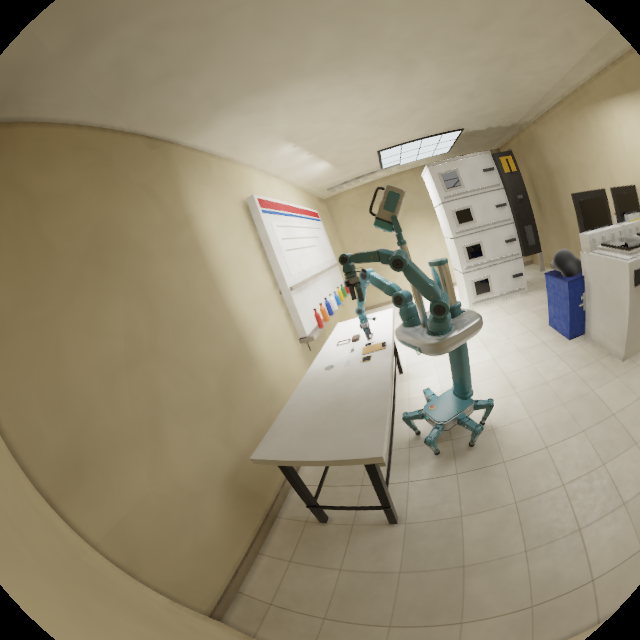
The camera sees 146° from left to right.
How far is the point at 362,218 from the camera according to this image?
5.294 m

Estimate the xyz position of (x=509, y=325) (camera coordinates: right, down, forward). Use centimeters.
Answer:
(246.6, 7.2, 261.1)

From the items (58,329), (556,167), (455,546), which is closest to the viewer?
(58,329)

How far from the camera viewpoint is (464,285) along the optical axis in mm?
3614

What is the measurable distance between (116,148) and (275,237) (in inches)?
66.19

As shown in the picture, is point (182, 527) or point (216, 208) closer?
point (182, 527)

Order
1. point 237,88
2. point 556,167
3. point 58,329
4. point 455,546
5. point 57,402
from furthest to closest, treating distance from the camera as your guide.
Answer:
1. point 556,167
2. point 237,88
3. point 455,546
4. point 58,329
5. point 57,402

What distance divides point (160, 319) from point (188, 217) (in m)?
0.781

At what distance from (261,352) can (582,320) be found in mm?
3250

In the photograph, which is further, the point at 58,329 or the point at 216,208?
the point at 216,208

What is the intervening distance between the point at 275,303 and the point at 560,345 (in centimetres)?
300.0

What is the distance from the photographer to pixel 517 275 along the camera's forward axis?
3.159 metres

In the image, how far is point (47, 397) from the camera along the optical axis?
498 millimetres

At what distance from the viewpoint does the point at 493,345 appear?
7.897 feet

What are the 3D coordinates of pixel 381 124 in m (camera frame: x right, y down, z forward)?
(0.726, -2.308, 2.265)

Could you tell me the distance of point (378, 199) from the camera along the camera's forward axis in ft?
16.559

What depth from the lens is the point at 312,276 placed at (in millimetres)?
2937

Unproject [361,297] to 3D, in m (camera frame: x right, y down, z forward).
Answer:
(0.217, -0.118, 1.296)

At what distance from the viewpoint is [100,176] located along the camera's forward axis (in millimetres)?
821

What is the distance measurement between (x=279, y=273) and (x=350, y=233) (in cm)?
367.2

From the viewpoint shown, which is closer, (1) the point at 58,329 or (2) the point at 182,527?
(1) the point at 58,329

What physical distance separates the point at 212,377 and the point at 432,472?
1.558m

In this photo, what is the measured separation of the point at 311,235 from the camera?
11.157ft
